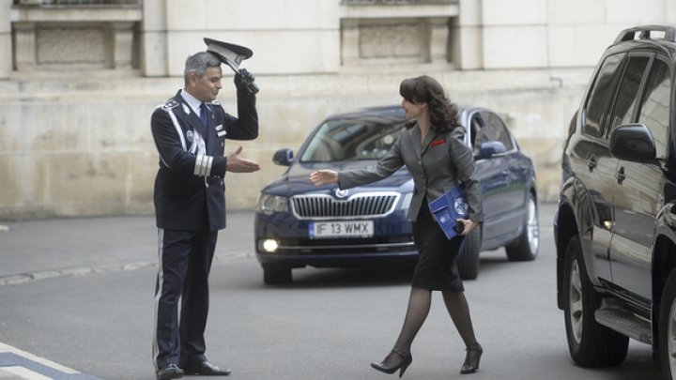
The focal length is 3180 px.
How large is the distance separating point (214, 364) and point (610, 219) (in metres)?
3.33

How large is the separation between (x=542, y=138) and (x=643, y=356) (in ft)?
86.7

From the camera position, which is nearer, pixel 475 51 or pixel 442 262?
pixel 442 262

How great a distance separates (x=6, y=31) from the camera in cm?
4259

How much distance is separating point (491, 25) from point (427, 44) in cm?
108

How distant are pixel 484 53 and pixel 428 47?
89 centimetres

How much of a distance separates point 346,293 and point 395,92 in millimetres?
18032

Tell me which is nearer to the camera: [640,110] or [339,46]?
[640,110]

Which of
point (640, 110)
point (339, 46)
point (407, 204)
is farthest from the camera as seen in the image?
point (339, 46)

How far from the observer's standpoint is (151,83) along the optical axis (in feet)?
143

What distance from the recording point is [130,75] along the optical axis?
44.1m

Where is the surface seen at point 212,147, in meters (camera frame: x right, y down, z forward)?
(-0.71, -0.24, 17.98)

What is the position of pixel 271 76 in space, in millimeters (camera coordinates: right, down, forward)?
(-924, -1585, 44344)

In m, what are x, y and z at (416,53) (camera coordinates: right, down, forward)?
(1.15, -2.00, 46.47)

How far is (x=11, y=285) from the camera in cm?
2923

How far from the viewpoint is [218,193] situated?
1797 cm

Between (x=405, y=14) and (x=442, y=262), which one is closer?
(x=442, y=262)

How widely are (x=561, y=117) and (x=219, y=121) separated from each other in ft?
90.7

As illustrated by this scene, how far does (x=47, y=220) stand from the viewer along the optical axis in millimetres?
42344

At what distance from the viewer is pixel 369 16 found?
45.2 metres

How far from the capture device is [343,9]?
4497cm

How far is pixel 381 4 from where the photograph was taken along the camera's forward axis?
45.2 m

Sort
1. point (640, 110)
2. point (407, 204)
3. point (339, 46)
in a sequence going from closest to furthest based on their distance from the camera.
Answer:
point (640, 110)
point (407, 204)
point (339, 46)
